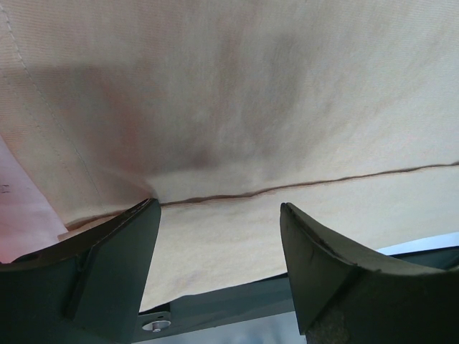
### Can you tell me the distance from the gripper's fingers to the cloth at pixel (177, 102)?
6.1cm

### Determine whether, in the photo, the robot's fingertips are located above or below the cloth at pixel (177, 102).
below

